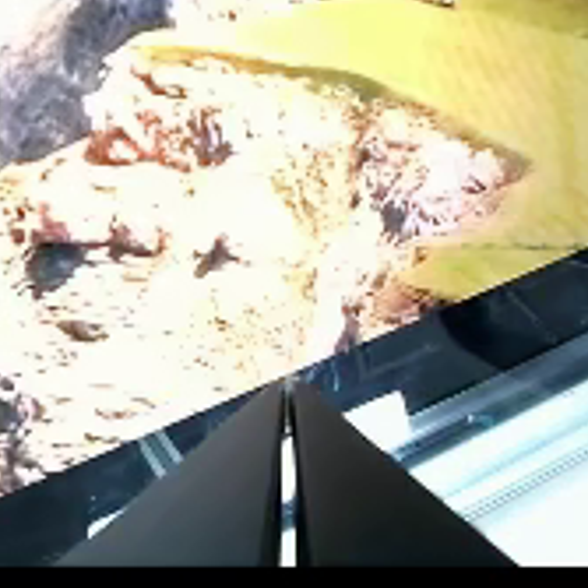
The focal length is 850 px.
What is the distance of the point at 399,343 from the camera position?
1.154 ft

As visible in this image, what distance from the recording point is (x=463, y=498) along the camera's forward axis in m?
0.385

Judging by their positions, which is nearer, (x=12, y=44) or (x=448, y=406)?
(x=12, y=44)

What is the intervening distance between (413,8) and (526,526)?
240 millimetres

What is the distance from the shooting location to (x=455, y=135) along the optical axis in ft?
1.109

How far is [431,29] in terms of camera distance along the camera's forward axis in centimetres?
32.3

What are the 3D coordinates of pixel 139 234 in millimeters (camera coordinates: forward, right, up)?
(293, -54, 21)

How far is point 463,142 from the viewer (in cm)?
34.0

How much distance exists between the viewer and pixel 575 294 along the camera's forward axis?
389 mm

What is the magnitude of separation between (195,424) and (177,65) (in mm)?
131

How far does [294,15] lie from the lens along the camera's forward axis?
29.9 centimetres

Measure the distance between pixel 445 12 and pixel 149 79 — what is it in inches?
4.71

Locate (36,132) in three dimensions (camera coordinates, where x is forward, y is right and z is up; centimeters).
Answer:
(27.2, -8.4, 5.3)

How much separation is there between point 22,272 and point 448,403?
0.190 metres

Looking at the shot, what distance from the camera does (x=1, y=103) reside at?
26.6cm

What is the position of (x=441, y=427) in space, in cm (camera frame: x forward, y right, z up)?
(37.2, 6.4, -5.8)

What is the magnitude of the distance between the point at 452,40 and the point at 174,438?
0.186m

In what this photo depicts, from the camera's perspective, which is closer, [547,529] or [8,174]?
[8,174]

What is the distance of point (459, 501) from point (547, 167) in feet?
0.501

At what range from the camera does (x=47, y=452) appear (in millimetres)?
296

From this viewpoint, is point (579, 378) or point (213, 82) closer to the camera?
point (213, 82)
